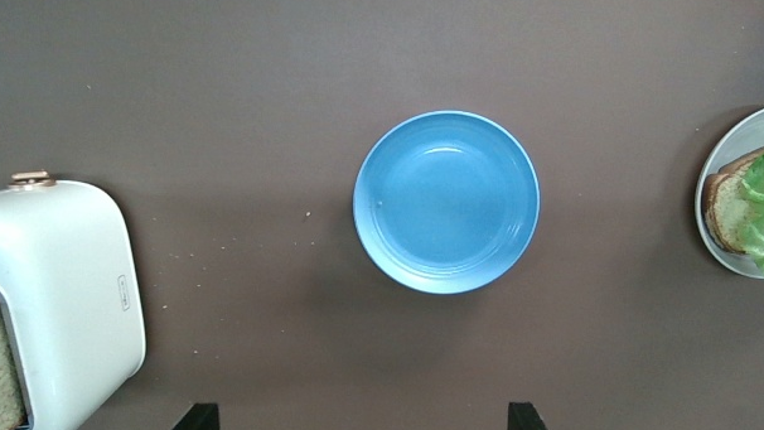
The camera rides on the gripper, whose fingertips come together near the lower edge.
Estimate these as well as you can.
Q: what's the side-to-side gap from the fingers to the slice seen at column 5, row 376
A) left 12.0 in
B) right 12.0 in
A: A) left 12.0 in
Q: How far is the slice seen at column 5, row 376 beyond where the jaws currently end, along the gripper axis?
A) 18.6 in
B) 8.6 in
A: B) 8.6 in
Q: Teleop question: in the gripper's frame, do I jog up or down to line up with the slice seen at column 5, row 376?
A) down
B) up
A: A) down
